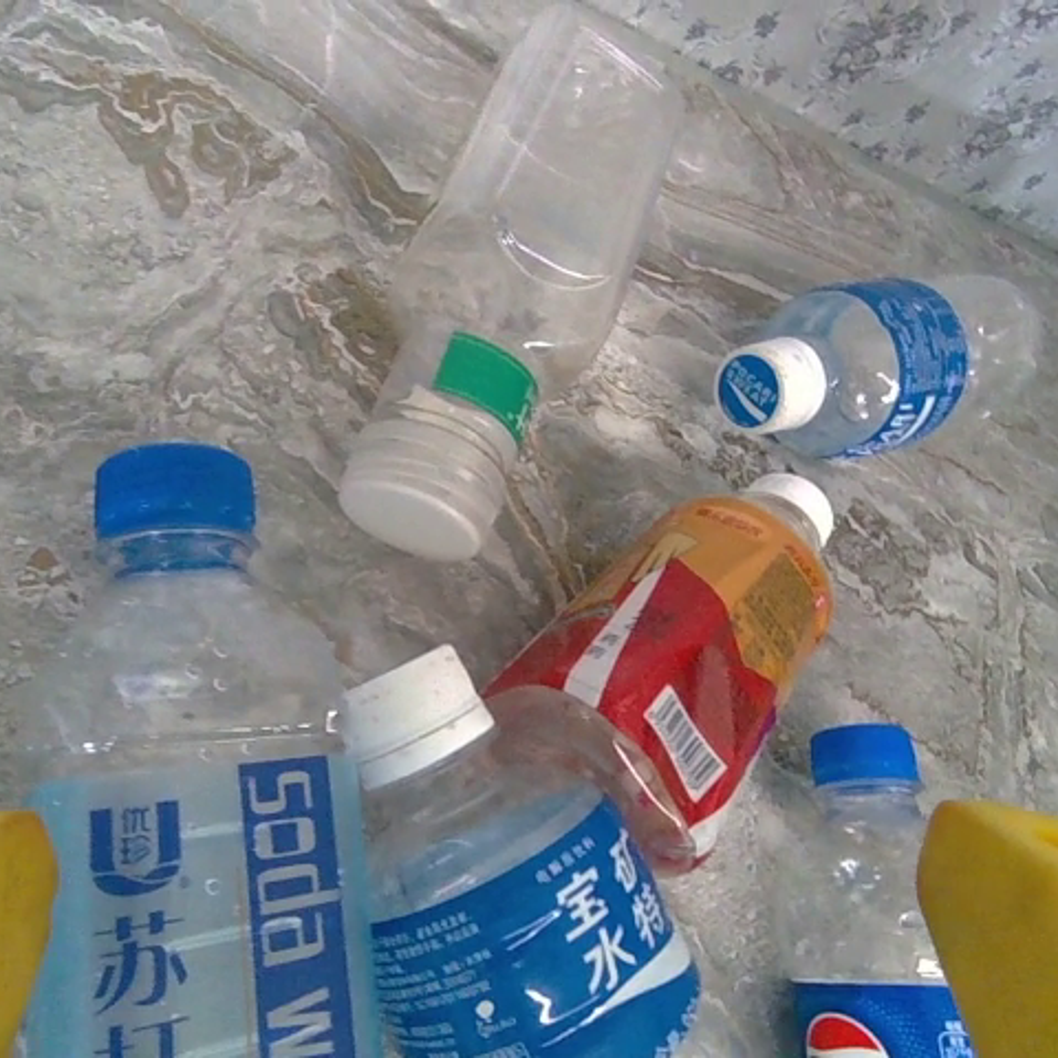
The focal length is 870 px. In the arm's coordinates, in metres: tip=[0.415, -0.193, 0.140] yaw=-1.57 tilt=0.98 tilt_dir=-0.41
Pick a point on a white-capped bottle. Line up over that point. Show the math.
White-capped bottle: pixel (862, 364)
Spot straight below the gripper: (288, 875)
Error right in the picture ≈ 0.182 m
Error up in the picture ≈ 0.162 m
Picture right, in the arm's axes = (cos(yaw), sin(yaw)) = (cos(-1.57), sin(-1.57)) = (0.001, -1.000)
Picture up, in the arm's axes = (-sin(yaw), cos(yaw)) = (1.000, 0.001)
Move = error right × picture right + error up × picture up = 0.182 × (0.001, -1.000) + 0.162 × (1.000, 0.001) = (0.162, -0.182) m
Target = tip + move = (0.415, -0.193) + (0.162, -0.182) = (0.577, -0.375) m
Distance to move = √(0.162² + (-0.182)²) = 0.244 m
Lined up to begin with (within 0.02 m)? 0.244 ≥ 0.02, so no
